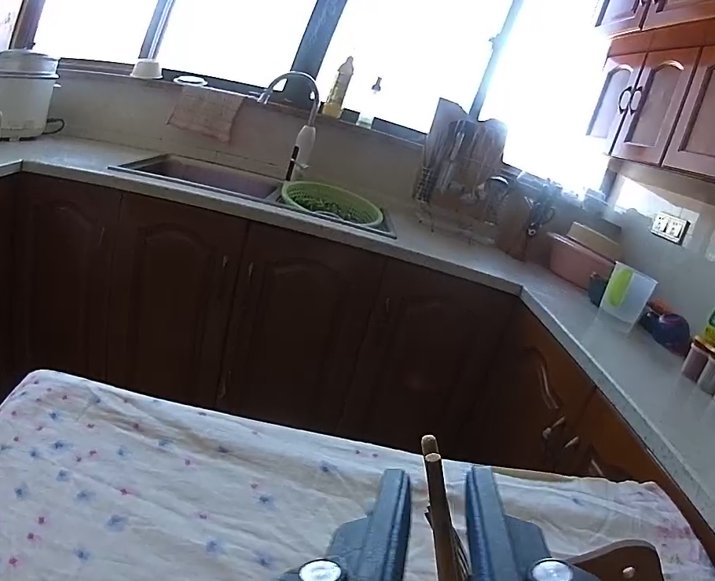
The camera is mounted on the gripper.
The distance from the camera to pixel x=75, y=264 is 117.6 cm.
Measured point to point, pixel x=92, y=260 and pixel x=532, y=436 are 118.8 cm apart.
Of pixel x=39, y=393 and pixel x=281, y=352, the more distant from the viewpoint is pixel x=281, y=352.
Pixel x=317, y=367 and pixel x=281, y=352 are 10.3 cm apart.
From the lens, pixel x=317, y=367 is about 129.3 cm away.
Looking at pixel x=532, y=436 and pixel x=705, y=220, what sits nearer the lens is pixel x=532, y=436.
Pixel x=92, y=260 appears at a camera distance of 117.6 cm.
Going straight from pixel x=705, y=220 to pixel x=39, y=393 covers 167.5 cm.
